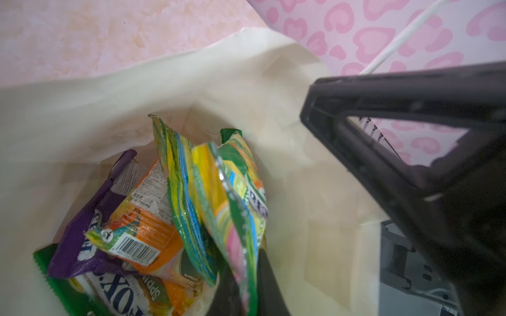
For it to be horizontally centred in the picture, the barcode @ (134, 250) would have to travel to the right.
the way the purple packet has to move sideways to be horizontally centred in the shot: right.
